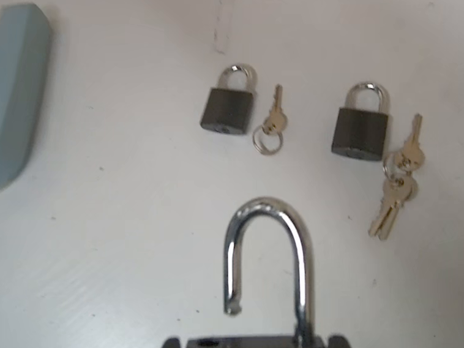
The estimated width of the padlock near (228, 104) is 3.2 centimetres.
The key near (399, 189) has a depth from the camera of 24.8 centimetres.
